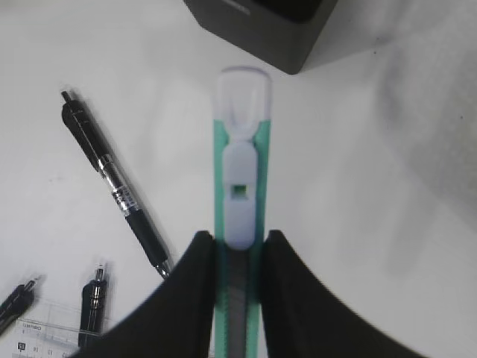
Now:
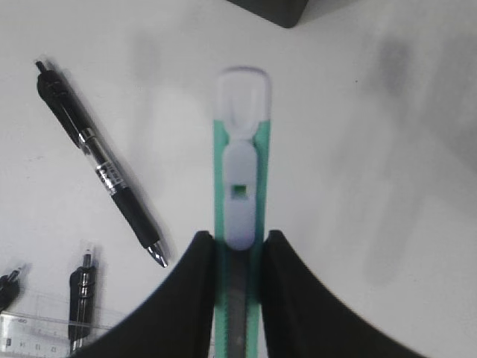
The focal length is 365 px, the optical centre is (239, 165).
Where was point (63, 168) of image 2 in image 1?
[81, 189]
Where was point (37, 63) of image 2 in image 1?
[63, 92]
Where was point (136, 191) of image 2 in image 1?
[147, 213]
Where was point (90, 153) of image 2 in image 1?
[108, 177]
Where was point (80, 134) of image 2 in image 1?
[99, 160]
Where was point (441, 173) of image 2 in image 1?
[425, 211]
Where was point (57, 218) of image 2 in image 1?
[73, 235]
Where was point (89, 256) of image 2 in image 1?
[101, 270]
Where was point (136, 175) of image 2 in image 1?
[148, 199]
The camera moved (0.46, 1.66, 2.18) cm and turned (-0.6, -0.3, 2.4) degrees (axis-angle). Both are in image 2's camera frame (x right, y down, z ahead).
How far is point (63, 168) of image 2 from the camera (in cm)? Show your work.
Same point in image 1: (81, 189)
Lens distortion: small
Corrected for the turn = (81, 189) rotated by (0.6, 0.3, -2.4) degrees = (84, 192)
Shift in y = 192 - 168 = 24 px
Pixels from centre = 192 - 165 = 27 px
Depth = (focal length * move down - pixels from centre * move ahead) / shift = (365 * 1.66 - 27 * 2.18) / 24 = (605.9 - 58.86) / 24 = 547.04 / 24 = 22.8 cm
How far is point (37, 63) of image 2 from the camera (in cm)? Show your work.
Same point in image 1: (63, 92)
Lens distortion: small
Corrected for the turn = (63, 92) rotated by (0.6, 0.3, -2.4) degrees = (62, 96)
Shift in y = 96 - 63 = 33 px
Pixels from centre = 96 - 165 = -69 px
Depth = (focal length * move down - pixels from centre * move ahead) / shift = (365 * 1.66 - (-69) * 2.18) / 33 = (605.9 - (-150.42)) / 33 = 756.32 / 33 = 22.9 cm
